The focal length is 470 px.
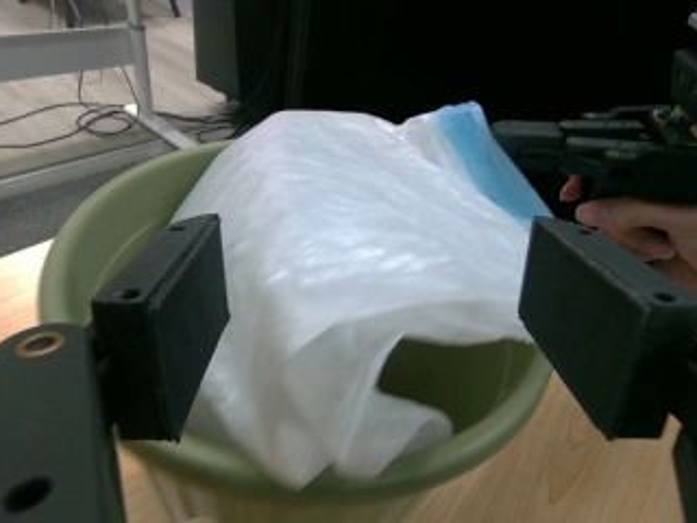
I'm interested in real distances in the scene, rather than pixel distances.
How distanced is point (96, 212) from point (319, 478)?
153mm

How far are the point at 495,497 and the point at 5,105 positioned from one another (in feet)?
7.855

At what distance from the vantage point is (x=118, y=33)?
1.771 meters

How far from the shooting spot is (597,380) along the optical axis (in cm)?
8.4

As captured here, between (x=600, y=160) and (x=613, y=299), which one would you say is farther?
(x=600, y=160)

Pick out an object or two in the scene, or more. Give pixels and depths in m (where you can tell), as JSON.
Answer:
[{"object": "bag", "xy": [345, 219]}, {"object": "bucket", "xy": [86, 262], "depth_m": 0.202}]

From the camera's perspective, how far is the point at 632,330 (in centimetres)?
7.5

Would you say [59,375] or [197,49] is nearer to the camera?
[59,375]

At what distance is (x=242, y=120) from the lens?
6.716ft

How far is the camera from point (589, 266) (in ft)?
0.283

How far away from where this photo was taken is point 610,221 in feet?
0.910

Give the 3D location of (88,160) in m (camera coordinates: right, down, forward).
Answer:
(-0.960, -0.374, 1.734)

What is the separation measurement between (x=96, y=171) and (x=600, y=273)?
1.908m

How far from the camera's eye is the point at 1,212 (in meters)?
1.449

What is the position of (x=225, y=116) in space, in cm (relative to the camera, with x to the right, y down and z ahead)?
(-56.8, -67.0, 217.9)

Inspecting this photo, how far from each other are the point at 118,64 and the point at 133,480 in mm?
1931

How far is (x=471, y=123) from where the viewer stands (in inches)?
10.64

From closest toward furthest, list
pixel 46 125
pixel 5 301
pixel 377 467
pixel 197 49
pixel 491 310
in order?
pixel 377 467, pixel 491 310, pixel 5 301, pixel 46 125, pixel 197 49
